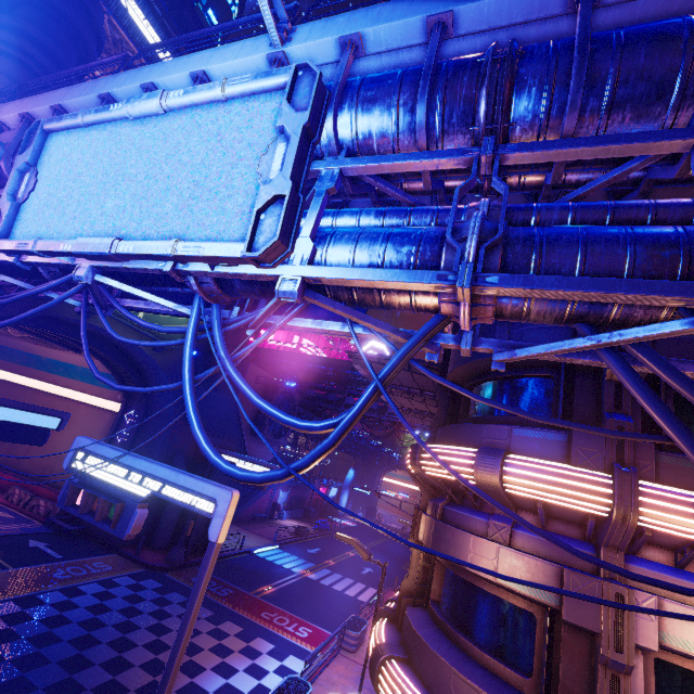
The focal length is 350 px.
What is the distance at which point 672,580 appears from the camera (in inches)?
231

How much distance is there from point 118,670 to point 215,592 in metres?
8.32

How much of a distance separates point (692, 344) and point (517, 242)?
5.29 metres

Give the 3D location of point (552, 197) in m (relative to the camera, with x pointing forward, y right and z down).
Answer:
(7.88, 4.67, -3.39)

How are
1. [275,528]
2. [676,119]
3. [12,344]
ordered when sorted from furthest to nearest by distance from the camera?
1. [275,528]
2. [12,344]
3. [676,119]

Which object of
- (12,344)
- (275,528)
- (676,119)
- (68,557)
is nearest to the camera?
(676,119)

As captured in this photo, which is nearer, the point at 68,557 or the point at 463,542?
the point at 463,542

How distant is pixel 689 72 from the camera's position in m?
4.13

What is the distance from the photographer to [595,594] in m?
5.63

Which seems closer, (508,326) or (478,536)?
(508,326)

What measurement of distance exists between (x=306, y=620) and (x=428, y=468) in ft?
56.4

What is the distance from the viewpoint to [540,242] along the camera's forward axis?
4477 mm

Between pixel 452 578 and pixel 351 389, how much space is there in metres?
31.3

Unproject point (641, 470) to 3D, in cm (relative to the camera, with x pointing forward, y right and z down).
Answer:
(625, 530, 222)

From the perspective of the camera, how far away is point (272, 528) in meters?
38.3

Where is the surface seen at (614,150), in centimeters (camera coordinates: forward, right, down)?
(445, 342, -252)

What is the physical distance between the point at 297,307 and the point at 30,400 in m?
34.2

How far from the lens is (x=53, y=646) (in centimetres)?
1234

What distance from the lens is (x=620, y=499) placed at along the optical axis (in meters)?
5.80

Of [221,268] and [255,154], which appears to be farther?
[221,268]

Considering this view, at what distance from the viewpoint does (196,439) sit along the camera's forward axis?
5801 millimetres

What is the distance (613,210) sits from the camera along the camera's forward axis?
16.7ft

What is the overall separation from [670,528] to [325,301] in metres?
6.67
